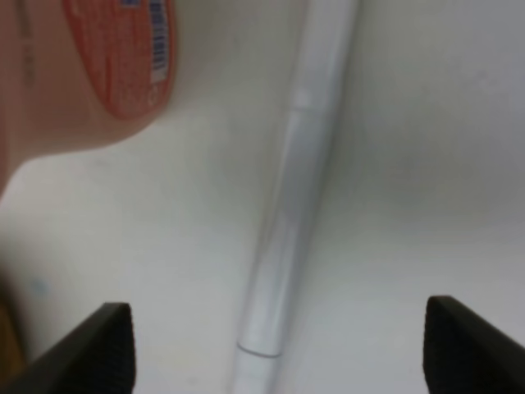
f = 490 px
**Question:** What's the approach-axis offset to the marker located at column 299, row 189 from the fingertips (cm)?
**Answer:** Still 5.5 centimetres.

